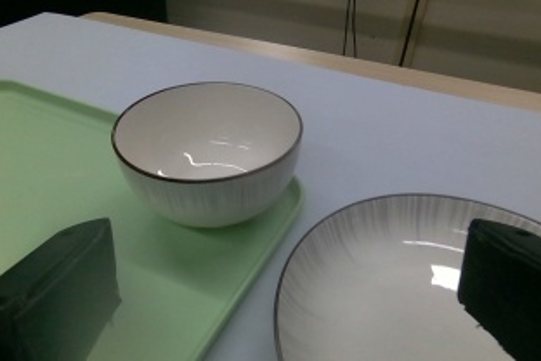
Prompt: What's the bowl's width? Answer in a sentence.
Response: The real-world width of the bowl is close to 10.8 cm.

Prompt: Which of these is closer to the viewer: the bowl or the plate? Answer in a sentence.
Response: Between the bowl and the plate, the one closer to the camera is the plate.

